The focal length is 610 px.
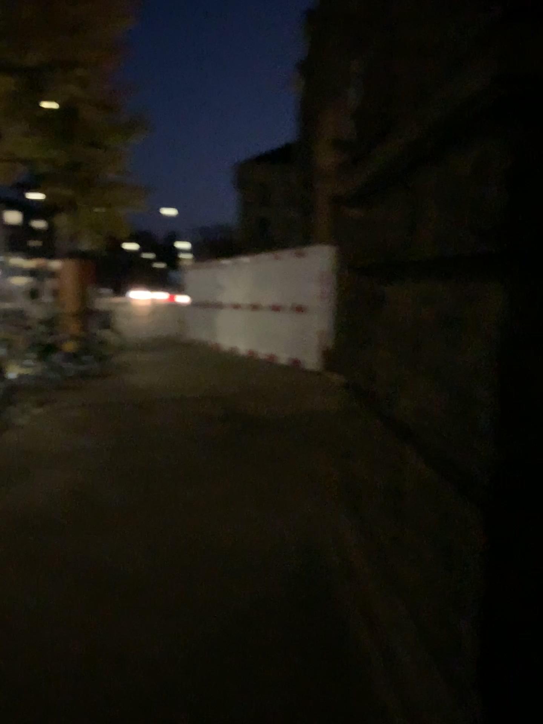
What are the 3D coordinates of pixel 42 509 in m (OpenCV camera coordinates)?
(-1.41, 0.96, 3.78)

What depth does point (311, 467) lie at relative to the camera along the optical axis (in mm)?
4727

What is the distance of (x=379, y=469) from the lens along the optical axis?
2385 mm

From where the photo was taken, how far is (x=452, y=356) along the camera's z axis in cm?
156

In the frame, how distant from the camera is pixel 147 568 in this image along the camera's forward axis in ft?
9.66

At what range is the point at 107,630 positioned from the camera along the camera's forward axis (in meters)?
2.40

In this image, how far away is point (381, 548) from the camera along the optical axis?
2332mm

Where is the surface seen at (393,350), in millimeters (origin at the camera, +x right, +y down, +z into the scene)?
(435, -12, 2164)

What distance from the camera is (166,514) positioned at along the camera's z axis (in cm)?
366

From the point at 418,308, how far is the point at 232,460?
10.7ft

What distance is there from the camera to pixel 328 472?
4527 mm

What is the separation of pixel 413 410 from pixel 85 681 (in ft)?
4.74

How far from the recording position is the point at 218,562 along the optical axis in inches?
119

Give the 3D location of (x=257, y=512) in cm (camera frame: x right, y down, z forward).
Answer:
(-8, 96, 373)
